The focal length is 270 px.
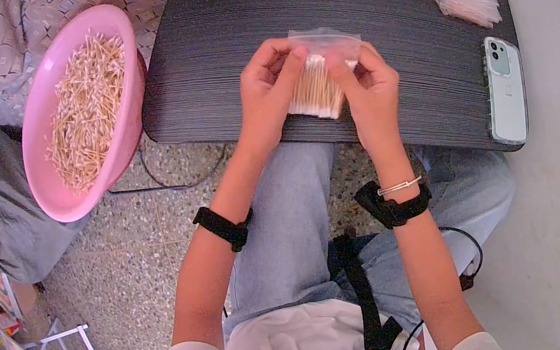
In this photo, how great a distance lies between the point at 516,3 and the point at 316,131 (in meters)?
0.43

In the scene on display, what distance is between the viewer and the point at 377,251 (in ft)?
1.48

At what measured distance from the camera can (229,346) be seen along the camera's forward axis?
0.37 m

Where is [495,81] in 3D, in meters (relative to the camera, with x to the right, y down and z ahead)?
(0.297, -0.140, 0.274)

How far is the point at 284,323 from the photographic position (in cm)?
35.1

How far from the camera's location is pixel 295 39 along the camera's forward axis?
0.781ft

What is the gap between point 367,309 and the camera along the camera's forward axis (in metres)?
0.37

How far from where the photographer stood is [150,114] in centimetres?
34.1

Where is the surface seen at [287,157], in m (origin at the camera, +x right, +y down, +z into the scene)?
(0.009, -0.022, 0.334)

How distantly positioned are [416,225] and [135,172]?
3.035 feet

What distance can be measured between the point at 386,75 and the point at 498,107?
0.20 metres

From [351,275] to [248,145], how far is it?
30.6cm

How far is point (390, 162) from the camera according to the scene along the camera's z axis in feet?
0.90

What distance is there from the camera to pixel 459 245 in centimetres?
36.5

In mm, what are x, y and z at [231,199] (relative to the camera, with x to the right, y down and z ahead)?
(-54, 26, 291)

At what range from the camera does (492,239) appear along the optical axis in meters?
0.50
